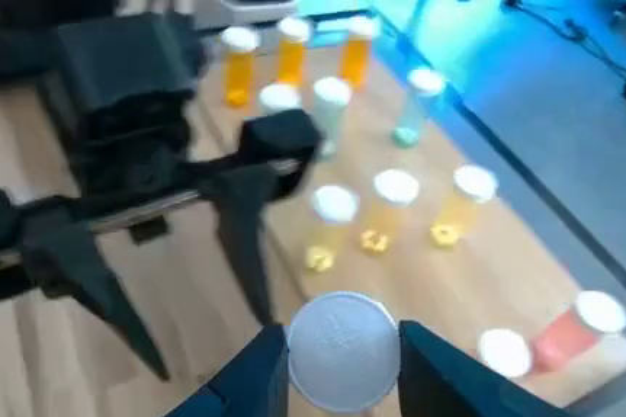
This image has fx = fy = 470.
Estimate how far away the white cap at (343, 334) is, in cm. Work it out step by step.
True size ≈ 2.6 cm
Opposite edges: (343, 291), (343, 413)
Size in the image = 413 - 291 = 122 px
Depth = focal length × true size / size in the image = 470 × 2.6 / 122 = 10.0 cm
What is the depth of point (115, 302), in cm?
19.4
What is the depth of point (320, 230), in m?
0.293
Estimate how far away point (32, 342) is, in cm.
41.4
